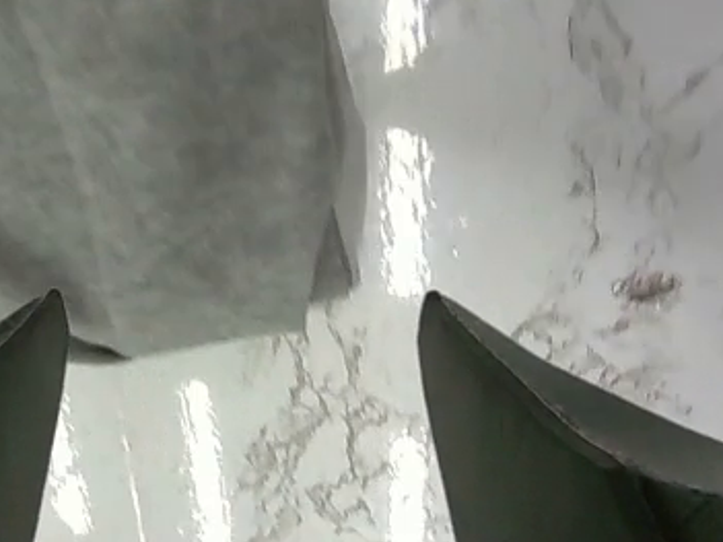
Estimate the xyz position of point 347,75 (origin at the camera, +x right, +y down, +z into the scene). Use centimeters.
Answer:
(-0.4, -4.6, 18.8)

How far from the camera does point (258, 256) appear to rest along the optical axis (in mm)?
195

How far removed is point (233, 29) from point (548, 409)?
0.113 metres

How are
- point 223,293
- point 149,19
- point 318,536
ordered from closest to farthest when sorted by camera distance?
point 149,19
point 223,293
point 318,536

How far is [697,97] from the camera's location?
16.3cm

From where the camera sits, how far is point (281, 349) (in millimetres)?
232

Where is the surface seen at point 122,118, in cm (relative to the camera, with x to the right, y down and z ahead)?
(-5.4, -3.4, 17.5)

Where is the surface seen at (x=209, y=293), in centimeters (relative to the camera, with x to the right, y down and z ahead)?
(-3.8, 0.6, 19.9)

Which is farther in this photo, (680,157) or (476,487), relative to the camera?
(680,157)

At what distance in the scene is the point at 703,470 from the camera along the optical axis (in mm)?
78

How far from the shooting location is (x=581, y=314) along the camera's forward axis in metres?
0.192

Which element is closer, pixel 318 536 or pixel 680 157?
pixel 680 157

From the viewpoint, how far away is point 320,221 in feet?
0.634

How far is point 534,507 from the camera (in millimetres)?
97

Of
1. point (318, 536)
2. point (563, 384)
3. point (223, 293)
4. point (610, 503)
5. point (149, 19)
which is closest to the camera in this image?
point (610, 503)

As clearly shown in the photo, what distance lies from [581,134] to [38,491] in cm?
12.6

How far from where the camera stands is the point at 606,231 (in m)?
0.181

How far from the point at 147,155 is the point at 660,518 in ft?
0.460

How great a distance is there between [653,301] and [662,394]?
0.023m

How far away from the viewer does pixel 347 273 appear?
0.687ft

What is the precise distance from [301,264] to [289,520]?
4.07 inches

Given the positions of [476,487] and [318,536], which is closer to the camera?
[476,487]

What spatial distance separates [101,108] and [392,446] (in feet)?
0.400
